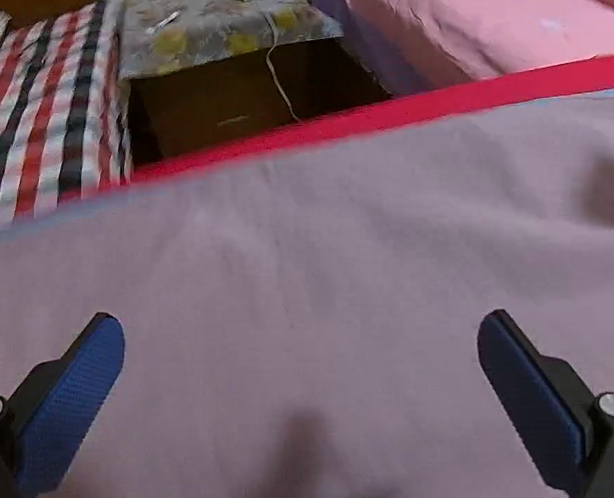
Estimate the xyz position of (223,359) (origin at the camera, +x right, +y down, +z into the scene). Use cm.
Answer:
(-4.5, 6.1, 22.9)

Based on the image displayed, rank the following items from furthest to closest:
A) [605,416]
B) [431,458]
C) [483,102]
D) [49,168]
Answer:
1. [49,168]
2. [483,102]
3. [431,458]
4. [605,416]

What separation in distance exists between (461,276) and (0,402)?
24.0 centimetres

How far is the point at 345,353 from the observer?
0.750 ft

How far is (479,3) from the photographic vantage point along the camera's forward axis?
28.19 inches

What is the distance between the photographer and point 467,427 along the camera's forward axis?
0.197 m

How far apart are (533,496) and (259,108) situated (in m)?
1.093

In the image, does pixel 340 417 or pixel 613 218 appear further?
pixel 613 218

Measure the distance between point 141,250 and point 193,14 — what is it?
0.916 m

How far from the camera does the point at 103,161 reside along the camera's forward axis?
26.35 inches

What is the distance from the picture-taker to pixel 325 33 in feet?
3.100

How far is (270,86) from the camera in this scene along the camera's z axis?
1.073 metres

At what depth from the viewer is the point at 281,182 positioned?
0.307 m

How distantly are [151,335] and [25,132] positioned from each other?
0.670m

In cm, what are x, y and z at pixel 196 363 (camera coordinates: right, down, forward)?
(-6.0, 6.5, 22.7)

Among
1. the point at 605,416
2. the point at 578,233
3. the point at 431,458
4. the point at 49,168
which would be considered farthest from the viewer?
the point at 49,168

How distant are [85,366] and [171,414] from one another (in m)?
0.136

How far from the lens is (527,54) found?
0.589m

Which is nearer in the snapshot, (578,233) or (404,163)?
(578,233)

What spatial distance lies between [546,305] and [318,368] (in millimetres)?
143

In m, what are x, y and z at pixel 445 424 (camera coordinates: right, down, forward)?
(0.070, 0.091, 0.200)

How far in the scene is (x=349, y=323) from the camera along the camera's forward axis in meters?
0.239

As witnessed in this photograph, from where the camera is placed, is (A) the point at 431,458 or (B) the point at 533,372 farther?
(A) the point at 431,458
